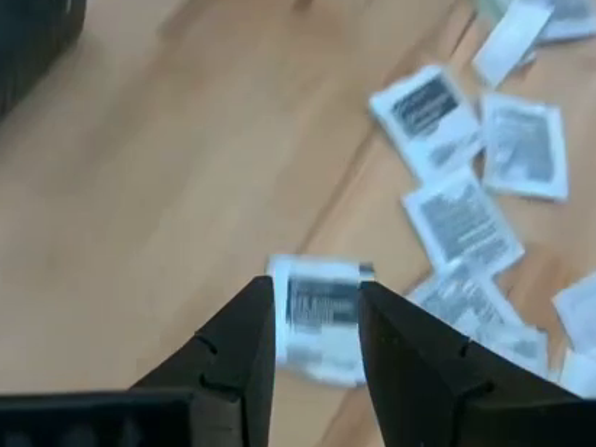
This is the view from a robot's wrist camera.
- Report the depth value at the point at 94,248.
- 0.205 m
- Report the depth value at the point at 576,392.
- 0.246 m
- What distance separates the point at 208,73 from the camera?
- 0.231 m
- Between the point at 94,248 and the point at 576,392, what's the distance?
- 0.248 m
- Report the depth value at the point at 290,158.
- 0.233 m
